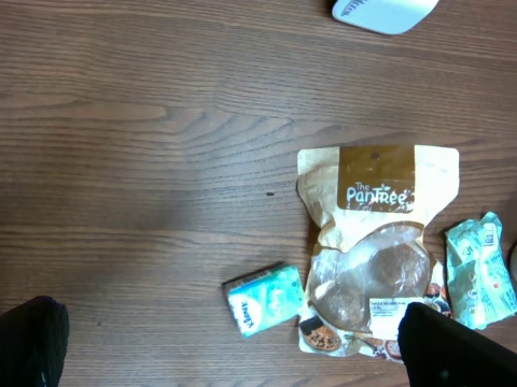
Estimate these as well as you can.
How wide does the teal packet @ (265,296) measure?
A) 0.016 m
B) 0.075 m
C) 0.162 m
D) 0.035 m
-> B)
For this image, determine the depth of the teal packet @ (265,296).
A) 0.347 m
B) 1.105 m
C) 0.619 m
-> A)
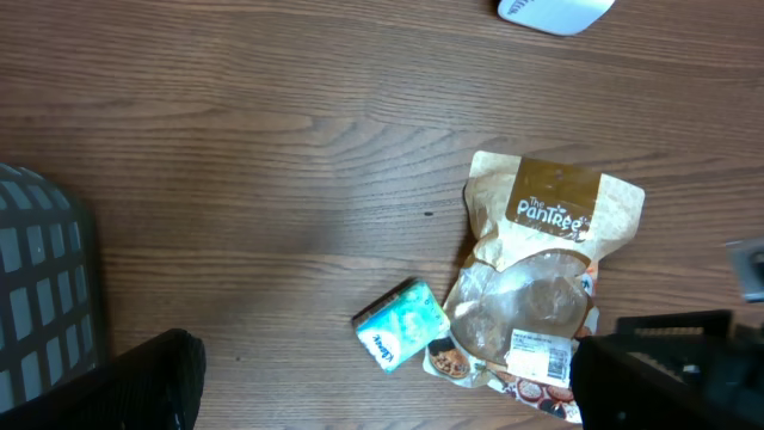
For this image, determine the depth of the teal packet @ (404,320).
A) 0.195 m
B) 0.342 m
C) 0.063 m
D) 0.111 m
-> B)
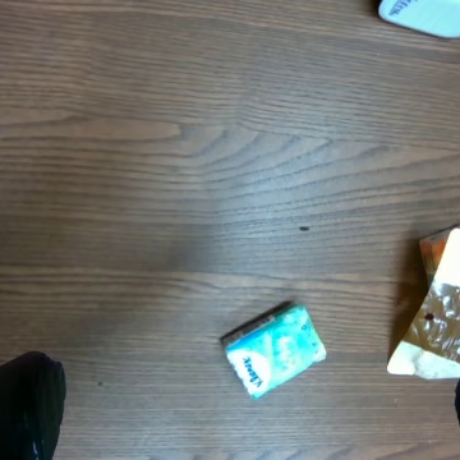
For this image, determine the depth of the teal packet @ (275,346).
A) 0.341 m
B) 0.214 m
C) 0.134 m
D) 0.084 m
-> A)
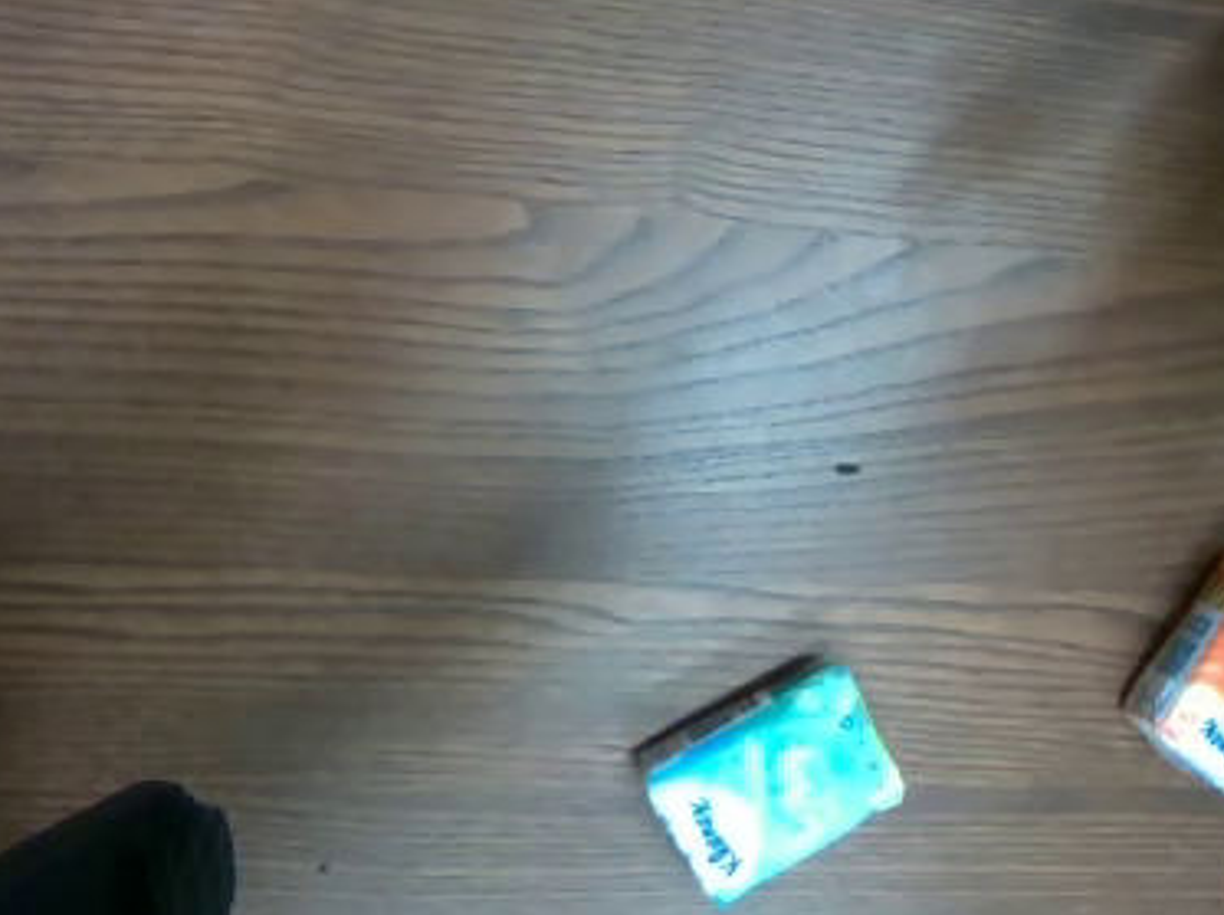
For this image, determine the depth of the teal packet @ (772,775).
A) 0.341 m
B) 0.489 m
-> A)
